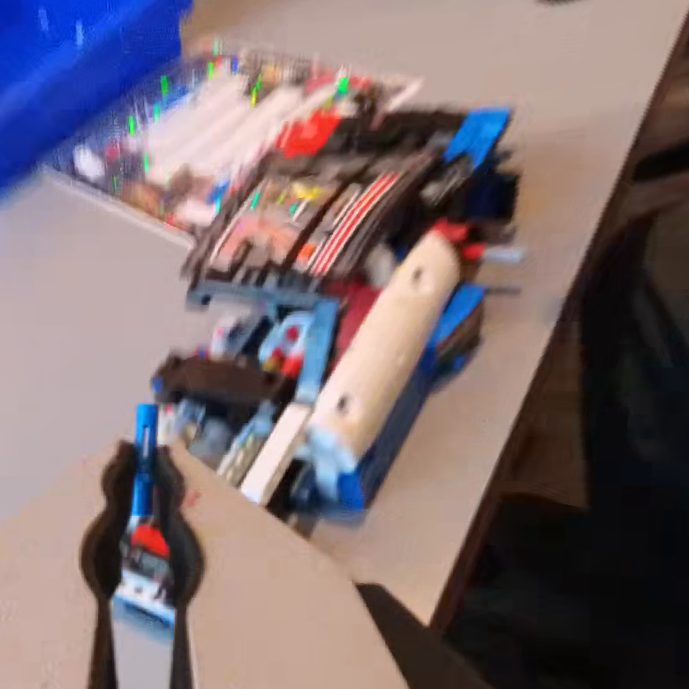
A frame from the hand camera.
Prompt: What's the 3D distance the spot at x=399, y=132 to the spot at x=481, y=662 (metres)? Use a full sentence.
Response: The 3D distance between the spot at x=399, y=132 and the spot at x=481, y=662 comes to 0.733 m.

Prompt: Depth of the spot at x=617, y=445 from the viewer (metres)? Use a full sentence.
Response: The spot at x=617, y=445 has a depth from the camera of 0.572 m.

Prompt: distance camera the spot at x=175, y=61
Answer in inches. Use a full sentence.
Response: The distance between the lens and the spot at x=175, y=61 is 22.8 in.

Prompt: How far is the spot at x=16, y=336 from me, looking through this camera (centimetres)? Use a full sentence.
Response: The z-distance from the camera to the spot at x=16, y=336 is 38.7 cm.

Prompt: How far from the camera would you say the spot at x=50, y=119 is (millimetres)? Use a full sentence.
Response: The camera is separated from the spot at x=50, y=119 by 504 mm.

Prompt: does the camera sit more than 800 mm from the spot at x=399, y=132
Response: No.

